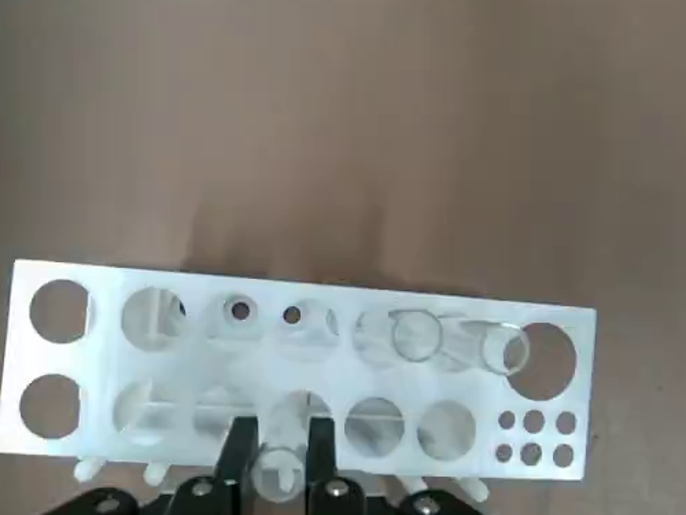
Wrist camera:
Operator: Work out how far the white test tube rack located at (346, 412) is from the camera's viewpoint.
A: 0.193 m
B: 0.808 m
C: 0.311 m
D: 0.501 m
Robot: A: 0.193 m
Operator: Work out how far pixel (424, 138) is from the camera's viewpoint.
A: 0.304 m
B: 0.175 m
Robot: A: 0.304 m
Operator: Please compare pixel (375, 235) and pixel (475, 306) and say which is nearer to the camera.
A: pixel (475, 306)
B: pixel (375, 235)
Robot: A: pixel (475, 306)
Operator: Estimate depth: pixel (524, 241).
A: 0.309 m
B: 0.181 m
Robot: A: 0.309 m
Operator: Tell me the distance from the viewpoint to pixel (656, 382).
A: 0.162 m
B: 1.204 m
C: 0.617 m
D: 0.316 m
Robot: D: 0.316 m
